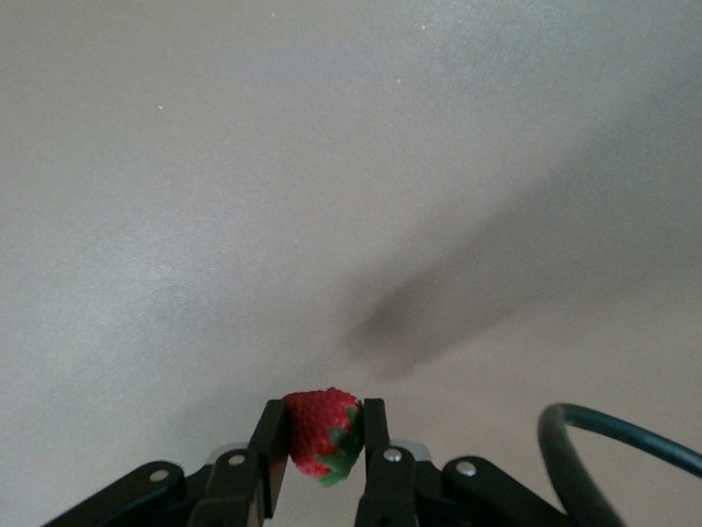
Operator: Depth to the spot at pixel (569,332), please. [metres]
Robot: Approximately 0.206 m.
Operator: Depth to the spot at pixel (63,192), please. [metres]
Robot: Approximately 0.202 m.
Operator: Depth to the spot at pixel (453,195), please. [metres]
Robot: Approximately 0.194 m.
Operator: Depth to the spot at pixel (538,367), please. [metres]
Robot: Approximately 0.211 m.
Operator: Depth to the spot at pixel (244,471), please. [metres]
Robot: Approximately 0.111 m.
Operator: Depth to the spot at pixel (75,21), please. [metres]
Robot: Approximately 0.185 m.
